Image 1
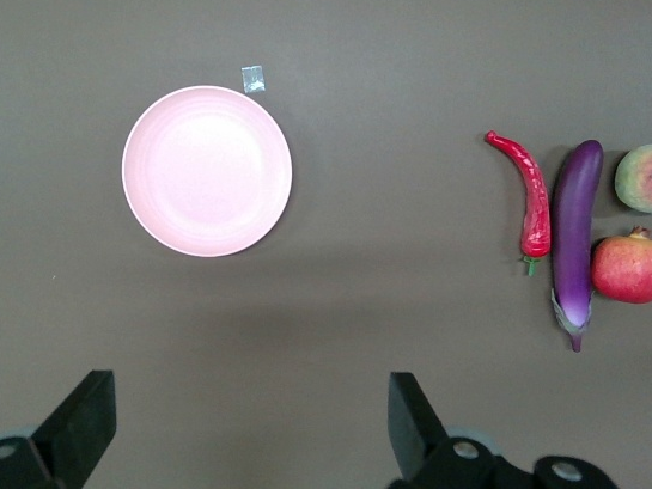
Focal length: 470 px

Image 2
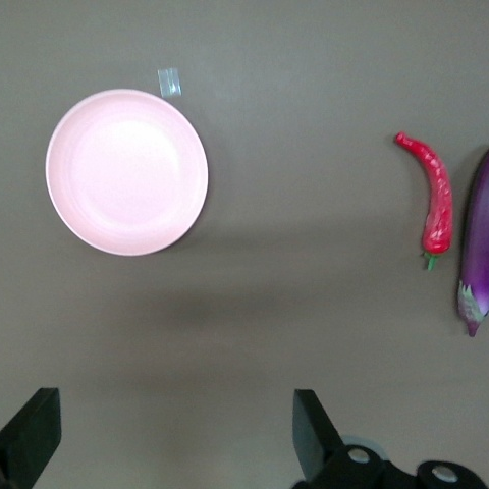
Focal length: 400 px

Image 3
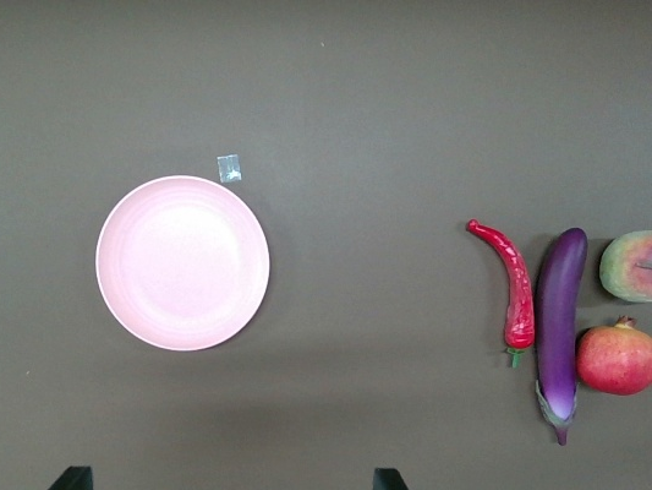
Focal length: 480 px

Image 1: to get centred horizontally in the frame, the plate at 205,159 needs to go right.
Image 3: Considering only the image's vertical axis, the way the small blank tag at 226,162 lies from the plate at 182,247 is up.
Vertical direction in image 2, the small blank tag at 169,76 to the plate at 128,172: down.
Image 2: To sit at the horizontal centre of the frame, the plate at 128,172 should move right.
